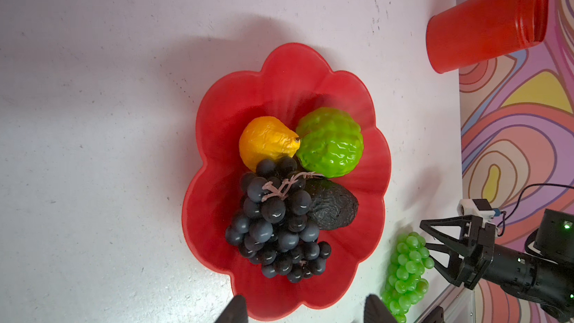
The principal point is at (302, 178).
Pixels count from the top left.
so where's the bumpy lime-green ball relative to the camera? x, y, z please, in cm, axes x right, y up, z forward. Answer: (2.6, 3.2, 23.2)
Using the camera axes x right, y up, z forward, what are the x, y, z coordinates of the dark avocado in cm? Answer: (2.9, -2.8, 24.5)
